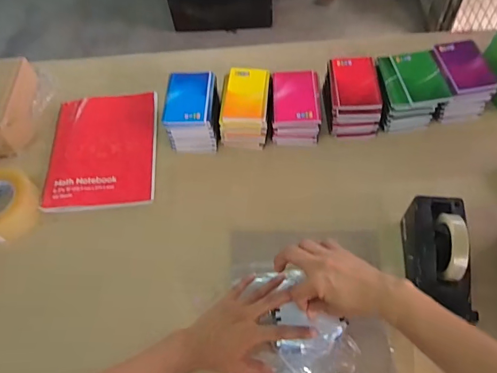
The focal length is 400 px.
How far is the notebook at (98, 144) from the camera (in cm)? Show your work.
Edges: (98, 96), (98, 208)
Real span ≈ 23.1 cm
Span in the image = 208 − 96 = 112 px
Depth = focal length × real span / span in the image = 400 × 23.1 / 112 = 82.5 cm
